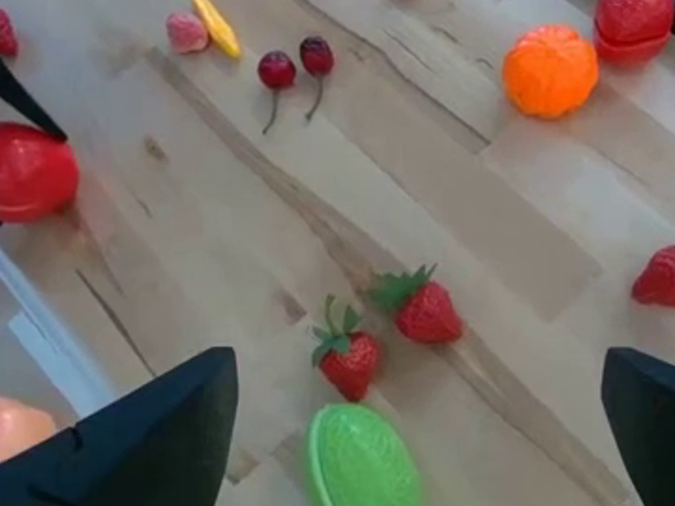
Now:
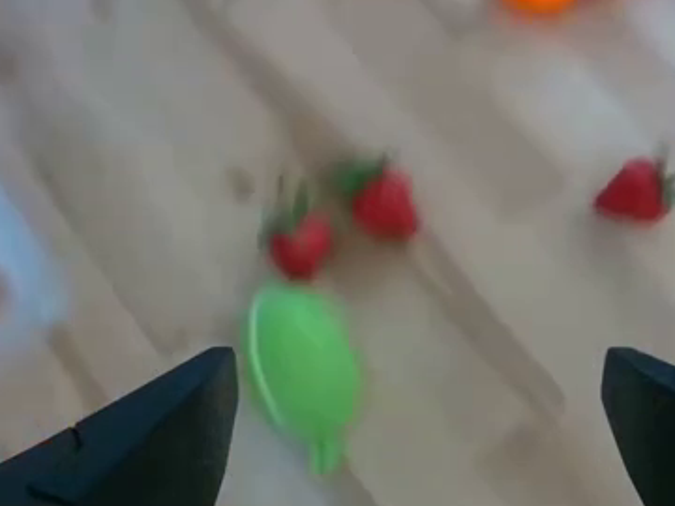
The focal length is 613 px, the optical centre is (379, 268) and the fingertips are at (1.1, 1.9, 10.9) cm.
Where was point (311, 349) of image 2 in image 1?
[370, 462]
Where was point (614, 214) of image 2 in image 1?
[652, 302]
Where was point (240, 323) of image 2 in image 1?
[302, 443]
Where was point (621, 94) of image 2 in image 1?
[643, 185]
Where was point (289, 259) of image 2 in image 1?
[342, 377]
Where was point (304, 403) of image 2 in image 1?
out of view
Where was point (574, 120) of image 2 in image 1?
[600, 215]
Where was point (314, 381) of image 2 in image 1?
[375, 494]
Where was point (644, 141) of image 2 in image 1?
[672, 227]
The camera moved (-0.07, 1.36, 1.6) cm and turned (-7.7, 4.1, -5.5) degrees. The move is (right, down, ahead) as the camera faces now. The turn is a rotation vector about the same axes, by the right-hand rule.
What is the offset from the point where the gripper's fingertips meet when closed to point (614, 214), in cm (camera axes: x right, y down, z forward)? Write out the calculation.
Same point in image 1: (652, 302)
Lens distortion: small
With the camera's turn undone = (652, 302) rotated by (7.7, -4.1, 5.5) degrees = (600, 243)
Shift in y = 243 - 214 = 29 px
Pixels from centre = 243 - 268 = -25 px
Depth = (focal length · move down - pixels from centre · move ahead) / shift = (613 · 1.36 - (-25) · 1.6) / 29 = (833.68 - (-40)) / 29 = 873.68 / 29 = 30.1 cm
Right of the camera = (x - centre x) · depth / focal length = (614 - 379) · 30.1 / 613 = 11.5 cm
Down from the camera = (y - centre y) · depth / focal length = (214 - 268) · 30.1 / 613 = -2.7 cm
Offset = (right, down, depth) - fingertips = (11.5, -2.7, 30.1) - (1.1, 1.9, 10.9) = (10.4, -4.6, 19.2) cm
If I closed now, would that point be between the fingertips? no
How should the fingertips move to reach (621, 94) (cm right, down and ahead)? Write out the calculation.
Same point in image 1: (643, 185)
Lens distortion: small
With the camera's turn undone = (643, 185) rotated by (7.7, -4.1, 5.5) degrees = (609, 127)
Shift in y = 127 - 94 = 33 px
Pixels from centre = 127 - 268 = -141 px
Depth = (focal length · move down - pixels from centre · move ahead) / shift = (613 · 1.36 - (-141) · 1.6) / 33 = (833.68 - (-225.6)) / 33 = 1059.28 / 33 = 32.1 cm
Right of the camera ≈ 12.8 cm
Down from the camera ≈ -9.2 cm
Offset = (right, down, depth) - fingertips = (12.8, -9.2, 32.1) - (1.1, 1.9, 10.9) = (11.7, -11.1, 21.2) cm
If I closed now, would that point be between the fingertips? no
